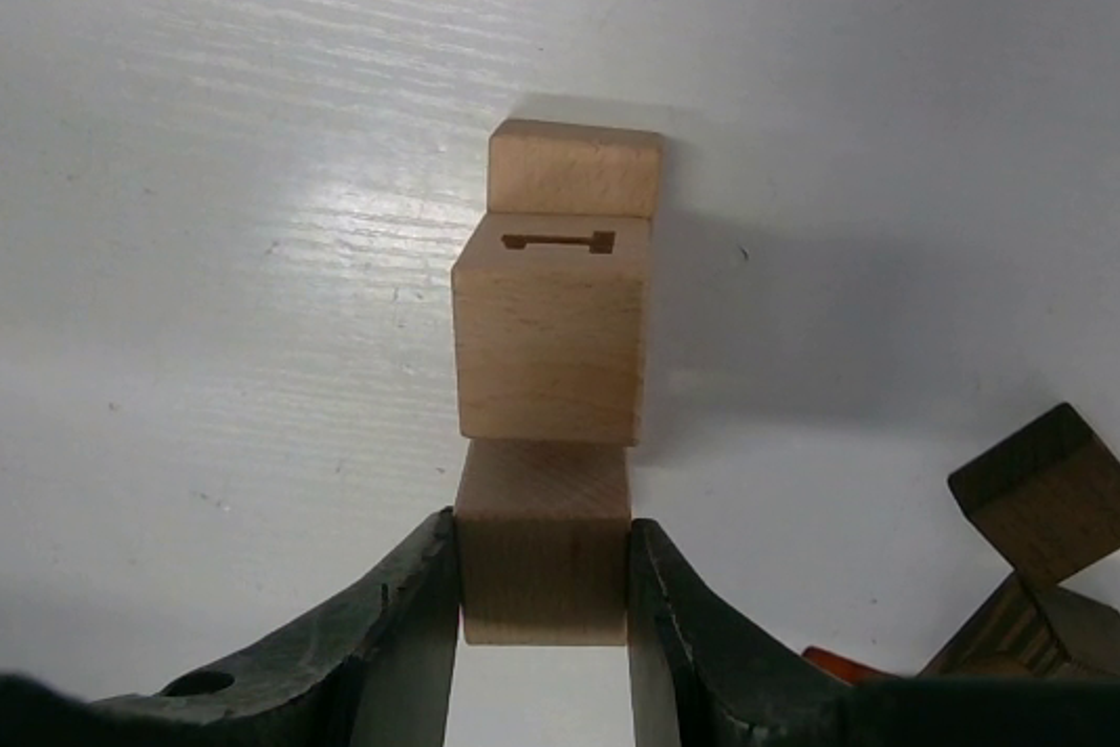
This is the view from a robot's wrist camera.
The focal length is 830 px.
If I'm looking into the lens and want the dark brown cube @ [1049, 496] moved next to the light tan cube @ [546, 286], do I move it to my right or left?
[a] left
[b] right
[b] right
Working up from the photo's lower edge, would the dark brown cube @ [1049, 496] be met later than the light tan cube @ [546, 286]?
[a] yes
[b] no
[b] no
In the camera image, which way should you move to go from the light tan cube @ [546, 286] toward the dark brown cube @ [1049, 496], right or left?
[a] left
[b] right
[b] right
